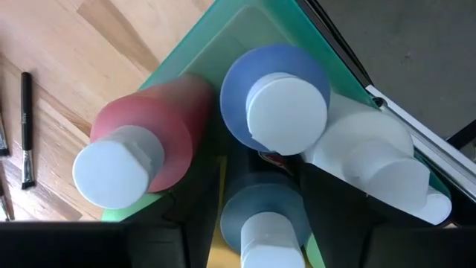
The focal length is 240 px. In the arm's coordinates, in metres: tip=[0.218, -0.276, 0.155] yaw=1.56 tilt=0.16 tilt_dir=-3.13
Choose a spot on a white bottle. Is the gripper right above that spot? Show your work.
White bottle: pixel (372, 152)
Where the gripper would land: (260, 172)
Gap right in the image: about 0.043 m
Gap up in the image: about 0.014 m
Image right, in the arm's axes = (cos(yaw), sin(yaw)) = (cos(1.56), sin(1.56)) = (0.011, 1.000)
Image up, in the arm's axes = (-sin(yaw), cos(yaw)) = (-1.000, 0.011)
Move = gap right * image right + gap up * image up = 0.043 * (0.011, 1.000) + 0.014 * (-1.000, 0.011) = (-0.014, 0.043) m
New position = tip + move = (0.218, -0.276) + (-0.014, 0.043) = (0.204, -0.233) m
Length of the move = sqrt((-0.014)^2 + 0.043^2) = 0.045 m
Lined up (within 0.02 m)? 0.045 >= 0.02, so no
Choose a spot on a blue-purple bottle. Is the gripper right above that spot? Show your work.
Blue-purple bottle: pixel (275, 92)
Where the gripper would land: (260, 172)
Gap right in the image: about 0.003 m
Gap up in the image: about 0.038 m
Image right, in the arm's axes = (cos(yaw), sin(yaw)) = (cos(1.56), sin(1.56)) = (0.011, 1.000)
Image up, in the arm's axes = (-sin(yaw), cos(yaw)) = (-1.000, 0.011)
Move = gap right * image right + gap up * image up = 0.003 * (0.011, 1.000) + 0.038 * (-1.000, 0.011) = (-0.038, 0.003) m
New position = tip + move = (0.218, -0.276) + (-0.038, 0.003) = (0.180, -0.273) m
Length of the move = sqrt((-0.038)^2 + 0.003^2) = 0.038 m
Lined up (within 0.02 m)? 0.038 >= 0.02, so no
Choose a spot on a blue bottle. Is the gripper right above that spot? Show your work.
Blue bottle: pixel (262, 212)
Where the gripper would land: (260, 172)
Gap right in the image: about 0.000 m
Gap up in the image: about -0.017 m
Image right, in the arm's axes = (cos(yaw), sin(yaw)) = (cos(1.56), sin(1.56)) = (0.011, 1.000)
Image up, in the arm's axes = (-sin(yaw), cos(yaw)) = (-1.000, 0.011)
Move = gap right * image right + gap up * image up = 0.000 * (0.011, 1.000) + (-0.017) * (-1.000, 0.011) = (0.017, 0.000) m
New position = tip + move = (0.218, -0.276) + (0.017, 0.000) = (0.235, -0.276) m
Length of the move = sqrt(0.017^2 + 0.000^2) = 0.017 m
Lined up (within 0.02 m)? 0.017 < 0.02, so yes
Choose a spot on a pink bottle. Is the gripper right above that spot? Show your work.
Pink bottle: pixel (160, 129)
Where the gripper would land: (260, 172)
Gap right in the image: about -0.043 m
Gap up in the image: about 0.023 m
Image right, in the arm's axes = (cos(yaw), sin(yaw)) = (cos(1.56), sin(1.56)) = (0.011, 1.000)
Image up, in the arm's axes = (-sin(yaw), cos(yaw)) = (-1.000, 0.011)
Move = gap right * image right + gap up * image up = -0.043 * (0.011, 1.000) + 0.023 * (-1.000, 0.011) = (-0.023, -0.043) m
New position = tip + move = (0.218, -0.276) + (-0.023, -0.043) = (0.195, -0.319) m
Length of the move = sqrt((-0.023)^2 + (-0.043)^2) = 0.049 m
Lined up (within 0.02 m)? 0.049 >= 0.02, so no
